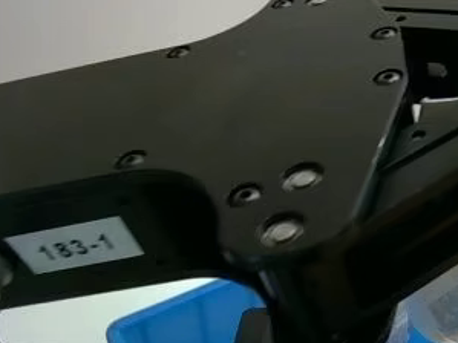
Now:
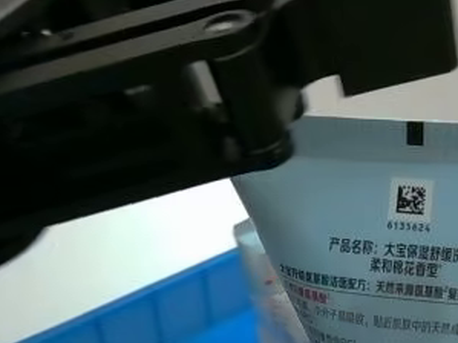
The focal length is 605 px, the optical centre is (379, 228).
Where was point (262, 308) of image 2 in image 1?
hidden
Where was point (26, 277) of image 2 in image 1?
hidden
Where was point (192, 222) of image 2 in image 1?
hidden
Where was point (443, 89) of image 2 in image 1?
out of view
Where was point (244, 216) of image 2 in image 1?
hidden
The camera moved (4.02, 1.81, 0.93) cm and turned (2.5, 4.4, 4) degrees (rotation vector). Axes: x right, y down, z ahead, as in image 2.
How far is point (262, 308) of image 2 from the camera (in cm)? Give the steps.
Same point in image 1: hidden, so can't triangulate
Depth ≈ 43.0 cm
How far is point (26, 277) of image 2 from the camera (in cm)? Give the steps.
Same point in image 1: hidden, so can't triangulate
Depth ≈ 60.5 cm
